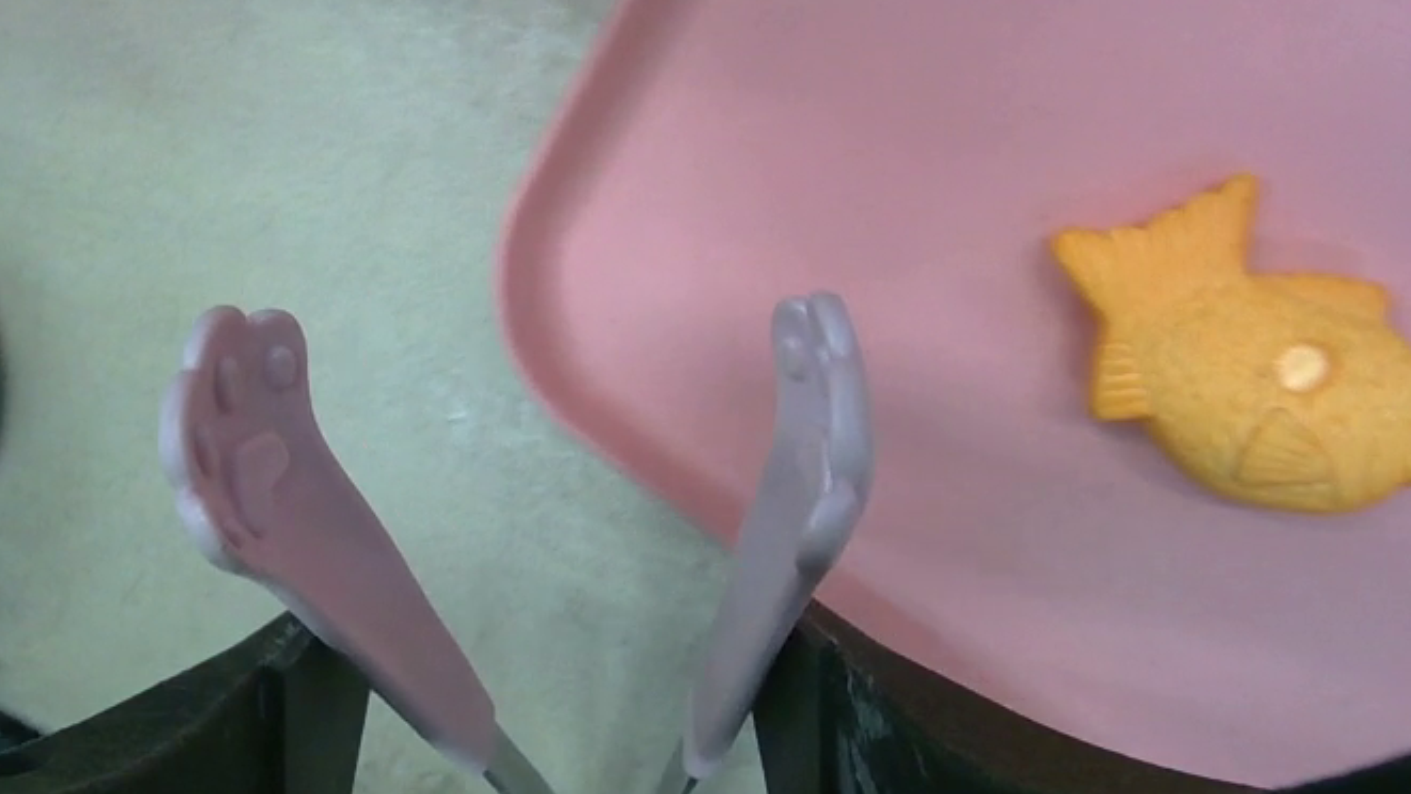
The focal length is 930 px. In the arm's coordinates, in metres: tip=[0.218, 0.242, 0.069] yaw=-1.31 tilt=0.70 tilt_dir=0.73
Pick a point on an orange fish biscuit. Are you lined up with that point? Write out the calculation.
Orange fish biscuit: at (1283, 395)
Where the gripper would land, going straight down: (652, 501)
Offset right in the picture: about 0.103 m
Offset up in the picture: about 0.033 m
Picture right, in the arm's axes = (cos(yaw), sin(yaw)) = (cos(-1.31), sin(-1.31)) = (0.258, -0.966)
Picture up, in the arm's axes = (-sin(yaw), cos(yaw)) = (0.966, 0.258)
Move = offset right * picture right + offset up * picture up = 0.103 * (0.258, -0.966) + 0.033 * (0.966, 0.258) = (0.058, -0.091) m
New position = tip + move = (0.218, 0.242) + (0.058, -0.091) = (0.276, 0.151) m
Length of the move = sqrt(0.058^2 + (-0.091)^2) = 0.108 m
Lined up (within 0.02 m)? 0.108 >= 0.02, so no
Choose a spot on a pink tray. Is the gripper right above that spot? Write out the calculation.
Pink tray: at (842, 131)
Where the gripper would land, going straight down: (652, 501)
Offset right in the picture: about 0.034 m
Offset up in the picture: about 0.073 m
Picture right, in the arm's axes = (cos(yaw), sin(yaw)) = (cos(-1.31), sin(-1.31)) = (0.258, -0.966)
Picture up, in the arm's axes = (-sin(yaw), cos(yaw)) = (0.966, 0.258)
Move = offset right * picture right + offset up * picture up = 0.034 * (0.258, -0.966) + 0.073 * (0.966, 0.258) = (0.079, -0.014) m
New position = tip + move = (0.218, 0.242) + (0.079, -0.014) = (0.297, 0.228) m
Length of the move = sqrt(0.079^2 + (-0.014)^2) = 0.080 m
Lined up (within 0.02 m)? 0.080 >= 0.02, so no
